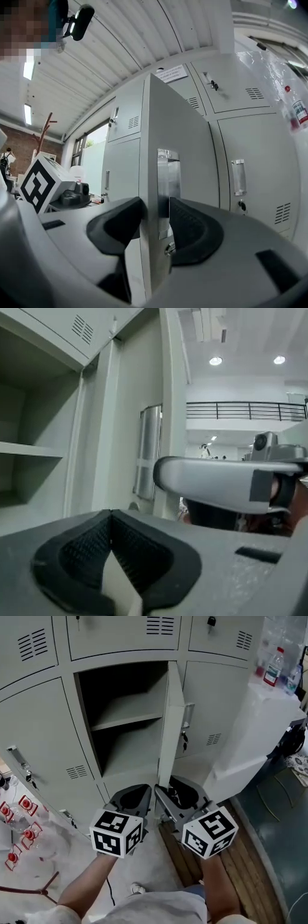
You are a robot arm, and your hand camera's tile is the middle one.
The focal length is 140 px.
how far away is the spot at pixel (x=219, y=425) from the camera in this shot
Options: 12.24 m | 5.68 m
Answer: 5.68 m
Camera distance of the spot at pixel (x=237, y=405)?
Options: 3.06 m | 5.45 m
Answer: 5.45 m
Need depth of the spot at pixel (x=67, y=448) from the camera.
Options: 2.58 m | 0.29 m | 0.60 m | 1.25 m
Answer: 0.29 m
